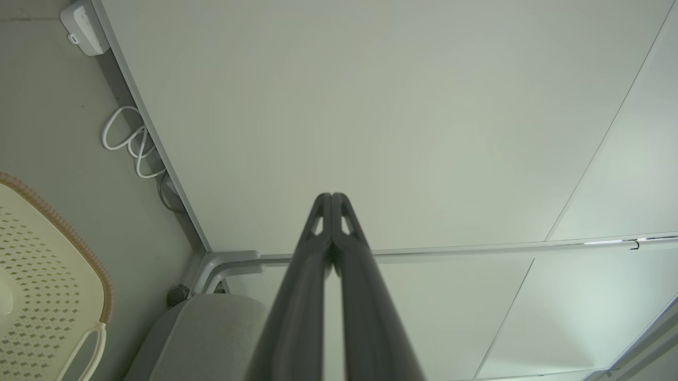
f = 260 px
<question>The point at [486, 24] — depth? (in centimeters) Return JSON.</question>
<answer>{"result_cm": 52.2}</answer>
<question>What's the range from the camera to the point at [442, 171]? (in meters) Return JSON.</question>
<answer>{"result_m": 0.722}</answer>
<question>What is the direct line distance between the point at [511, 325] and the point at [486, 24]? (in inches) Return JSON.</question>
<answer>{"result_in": 49.6}</answer>
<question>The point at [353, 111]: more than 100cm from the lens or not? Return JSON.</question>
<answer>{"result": false}</answer>
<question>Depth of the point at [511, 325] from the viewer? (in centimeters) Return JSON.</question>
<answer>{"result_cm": 115.1}</answer>
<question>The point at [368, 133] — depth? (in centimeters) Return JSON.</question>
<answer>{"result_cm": 65.5}</answer>
